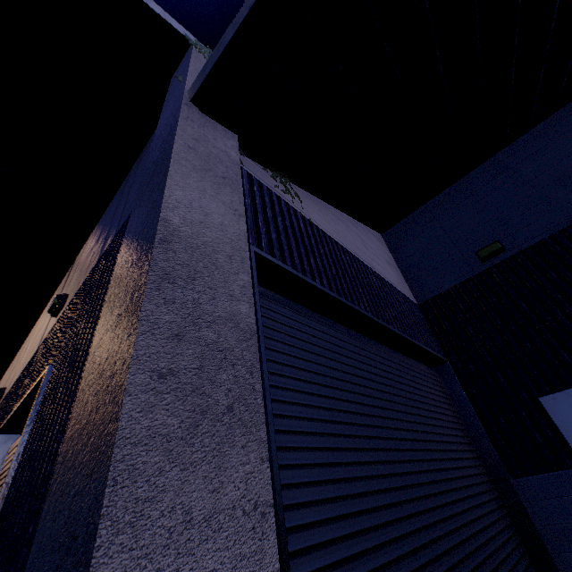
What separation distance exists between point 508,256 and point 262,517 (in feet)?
22.2

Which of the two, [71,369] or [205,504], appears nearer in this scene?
[205,504]

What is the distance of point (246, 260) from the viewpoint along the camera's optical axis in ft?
6.95

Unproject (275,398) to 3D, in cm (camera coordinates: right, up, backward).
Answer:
(-8, -83, -212)

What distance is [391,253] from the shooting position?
309 inches

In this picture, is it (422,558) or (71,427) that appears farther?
(422,558)

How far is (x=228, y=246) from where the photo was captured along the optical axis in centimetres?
205

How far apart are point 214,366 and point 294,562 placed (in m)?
1.20

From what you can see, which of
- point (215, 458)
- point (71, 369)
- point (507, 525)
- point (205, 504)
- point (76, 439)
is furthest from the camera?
point (507, 525)

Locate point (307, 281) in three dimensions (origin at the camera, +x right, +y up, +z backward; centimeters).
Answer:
(22, 5, -296)

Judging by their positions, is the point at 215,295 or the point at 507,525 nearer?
the point at 215,295

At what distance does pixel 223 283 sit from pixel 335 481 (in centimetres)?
167

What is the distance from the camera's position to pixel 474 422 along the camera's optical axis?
4.96m

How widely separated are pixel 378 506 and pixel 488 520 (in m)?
2.61

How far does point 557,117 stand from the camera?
20.2 feet

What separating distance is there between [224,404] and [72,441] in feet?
2.27

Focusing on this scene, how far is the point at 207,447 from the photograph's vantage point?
117cm

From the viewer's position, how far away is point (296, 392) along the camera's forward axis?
2316mm

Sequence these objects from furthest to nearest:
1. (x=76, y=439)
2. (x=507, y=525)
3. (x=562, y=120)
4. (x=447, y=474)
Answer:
1. (x=562, y=120)
2. (x=507, y=525)
3. (x=447, y=474)
4. (x=76, y=439)

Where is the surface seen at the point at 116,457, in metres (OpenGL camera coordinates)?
(-0.55, -0.56, -0.94)

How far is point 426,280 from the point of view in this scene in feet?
22.6

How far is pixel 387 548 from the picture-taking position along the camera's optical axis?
6.98 feet

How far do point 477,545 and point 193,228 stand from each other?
4375 mm
